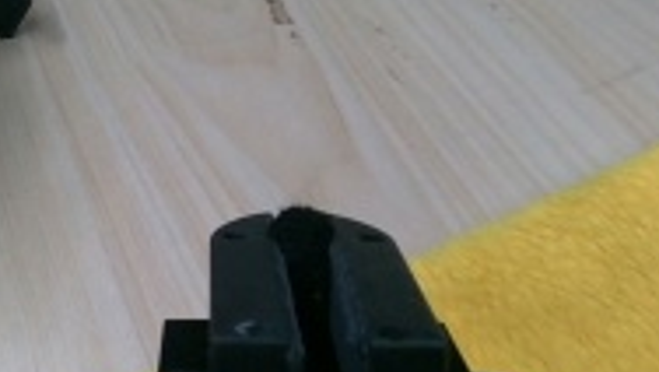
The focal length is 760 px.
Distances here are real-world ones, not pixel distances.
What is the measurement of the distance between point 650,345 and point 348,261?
9.2cm

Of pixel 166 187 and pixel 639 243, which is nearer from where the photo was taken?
pixel 639 243

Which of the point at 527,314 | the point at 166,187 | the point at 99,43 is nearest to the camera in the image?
the point at 527,314

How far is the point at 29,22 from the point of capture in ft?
0.82

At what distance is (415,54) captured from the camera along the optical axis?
0.741ft

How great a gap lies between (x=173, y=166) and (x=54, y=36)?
76 millimetres

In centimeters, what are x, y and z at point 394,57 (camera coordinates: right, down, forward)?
(1.8, -3.6, 22.5)

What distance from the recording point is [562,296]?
16.0 cm

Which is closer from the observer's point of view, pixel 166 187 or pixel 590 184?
pixel 590 184

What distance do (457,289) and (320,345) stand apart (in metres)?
0.08

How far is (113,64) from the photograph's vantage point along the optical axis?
0.765 feet

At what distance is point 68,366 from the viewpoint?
0.17 m

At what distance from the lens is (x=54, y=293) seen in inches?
7.12

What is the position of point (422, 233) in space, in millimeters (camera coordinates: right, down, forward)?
(21, 11, 187)

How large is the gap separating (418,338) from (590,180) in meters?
0.11

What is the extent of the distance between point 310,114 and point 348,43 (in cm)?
3.0

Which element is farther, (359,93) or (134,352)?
(359,93)

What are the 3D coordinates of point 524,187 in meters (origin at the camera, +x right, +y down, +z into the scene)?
(0.046, 0.001, 0.194)

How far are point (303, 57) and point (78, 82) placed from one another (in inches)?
2.73

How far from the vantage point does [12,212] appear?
19.8 cm

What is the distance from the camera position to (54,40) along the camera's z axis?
0.797ft

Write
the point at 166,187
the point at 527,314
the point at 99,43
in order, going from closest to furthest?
the point at 527,314 → the point at 166,187 → the point at 99,43

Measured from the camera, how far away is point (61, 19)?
25.0 centimetres
